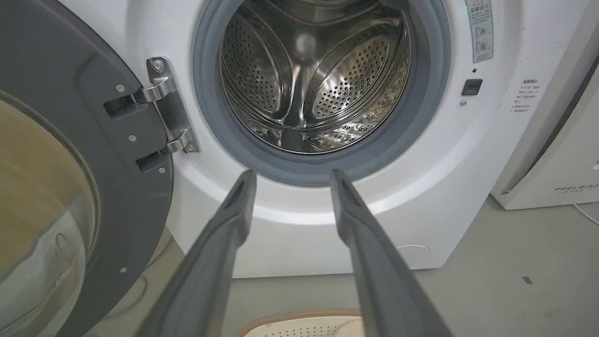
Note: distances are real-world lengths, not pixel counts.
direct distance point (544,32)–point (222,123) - 0.42 m.
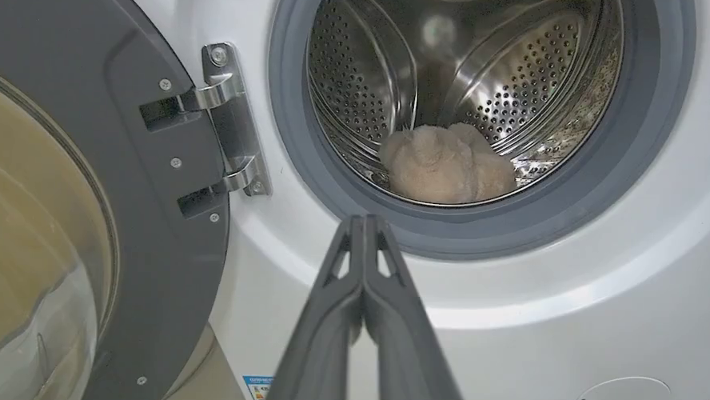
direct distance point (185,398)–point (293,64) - 0.61 m.
